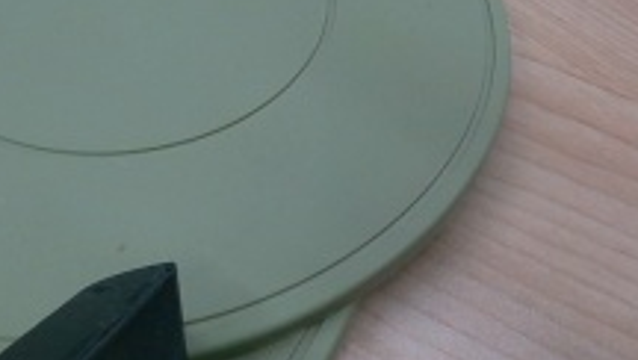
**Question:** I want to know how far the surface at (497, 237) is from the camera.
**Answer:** approximately 127 mm

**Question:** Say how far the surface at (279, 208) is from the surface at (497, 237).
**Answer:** approximately 51 mm

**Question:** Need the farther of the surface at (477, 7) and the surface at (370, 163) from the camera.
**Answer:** the surface at (477, 7)

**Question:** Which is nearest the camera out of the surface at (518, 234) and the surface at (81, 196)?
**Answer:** the surface at (81, 196)

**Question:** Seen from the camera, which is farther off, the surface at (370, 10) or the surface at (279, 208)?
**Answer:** the surface at (370, 10)

